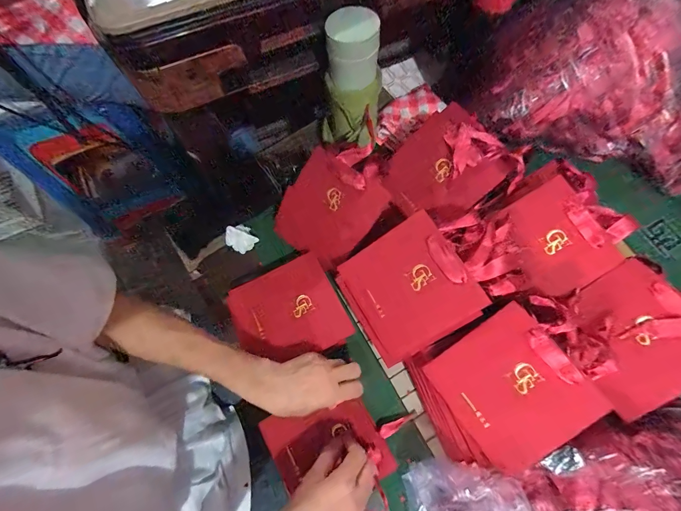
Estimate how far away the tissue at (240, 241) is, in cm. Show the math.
Edge pixels: (224, 240), (259, 240)
True size ≈ 5.7 cm
Size in pixels = 259 - 224 = 35 px
Focal length ≈ 310 px
Distance = focal length * true size / size in pixels = 310 * 5.7 / 35 = 50.5 cm
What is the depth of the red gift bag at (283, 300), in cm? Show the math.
Edge pixels: (239, 344), (337, 295)
True size ≈ 15.6 cm
Size in pixels = sqrt((337 - 239)^2 + (344 - 295)^2) = 110 px
Distance = focal length * true size / size in pixels = 310 * 15.6 / 110 = 44.0 cm
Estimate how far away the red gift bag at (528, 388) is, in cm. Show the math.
Edge pixels: (473, 330), (560, 446)
True size ≈ 16.6 cm
Size in pixels = sqrt((560 - 473)^2 + (446 - 330)^2) = 145 px
Distance = focal length * true size / size in pixels = 310 * 16.6 / 145 = 35.5 cm
